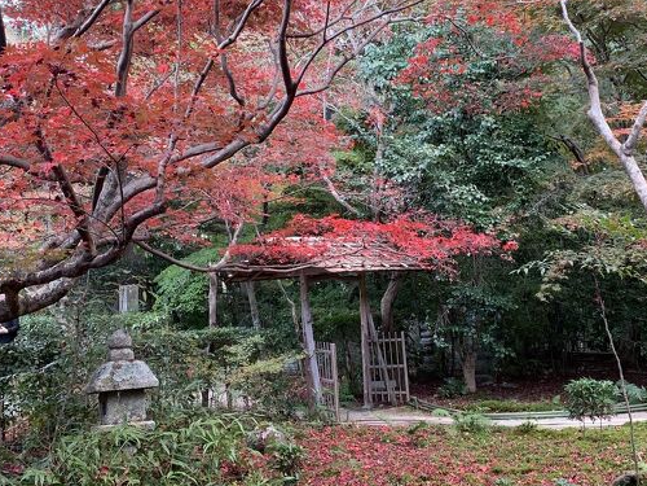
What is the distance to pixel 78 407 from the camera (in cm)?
564

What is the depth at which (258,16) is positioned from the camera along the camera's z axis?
5.74m

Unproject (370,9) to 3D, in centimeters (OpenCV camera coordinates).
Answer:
(63, -308, 791)

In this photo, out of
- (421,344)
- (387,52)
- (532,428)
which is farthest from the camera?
(421,344)

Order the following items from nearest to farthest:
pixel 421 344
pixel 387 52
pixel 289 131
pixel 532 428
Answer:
1. pixel 532 428
2. pixel 289 131
3. pixel 387 52
4. pixel 421 344

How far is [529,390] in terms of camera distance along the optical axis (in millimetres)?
11842

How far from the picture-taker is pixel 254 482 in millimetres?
4252

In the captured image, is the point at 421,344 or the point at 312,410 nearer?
the point at 312,410

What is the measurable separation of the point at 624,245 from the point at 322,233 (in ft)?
13.7

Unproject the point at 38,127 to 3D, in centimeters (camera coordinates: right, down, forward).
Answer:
(-171, -69, 373)

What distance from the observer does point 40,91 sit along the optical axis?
147 inches

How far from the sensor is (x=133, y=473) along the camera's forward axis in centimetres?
392

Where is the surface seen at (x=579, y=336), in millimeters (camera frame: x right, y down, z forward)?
(6075, 2216, 13951)

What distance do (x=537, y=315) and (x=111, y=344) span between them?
10235mm

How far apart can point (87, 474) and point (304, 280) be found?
5.58m

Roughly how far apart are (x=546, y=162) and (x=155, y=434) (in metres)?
8.52

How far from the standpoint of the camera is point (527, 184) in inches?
412

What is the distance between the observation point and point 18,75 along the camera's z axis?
352 centimetres

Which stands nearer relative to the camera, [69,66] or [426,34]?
[69,66]

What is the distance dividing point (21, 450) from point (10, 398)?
0.52 metres

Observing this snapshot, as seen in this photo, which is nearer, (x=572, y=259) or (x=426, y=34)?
(x=572, y=259)

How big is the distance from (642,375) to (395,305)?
5.62m

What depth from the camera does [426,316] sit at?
12139 millimetres
